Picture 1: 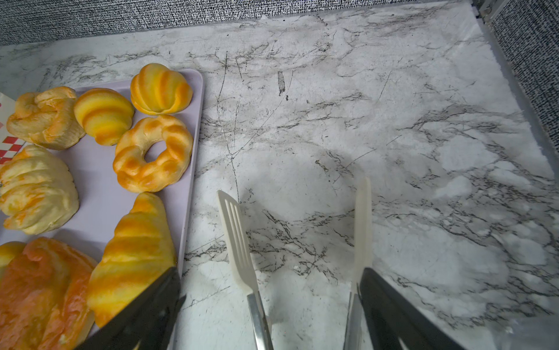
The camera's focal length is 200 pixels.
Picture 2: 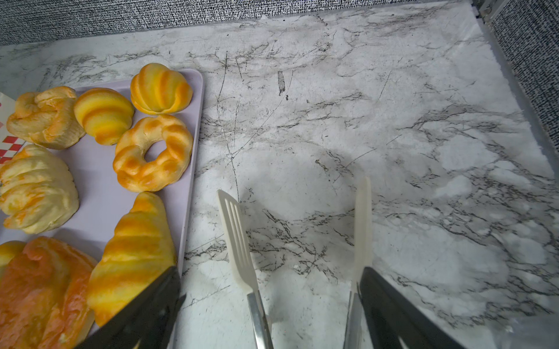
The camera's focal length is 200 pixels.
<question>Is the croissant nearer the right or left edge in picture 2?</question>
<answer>left</answer>
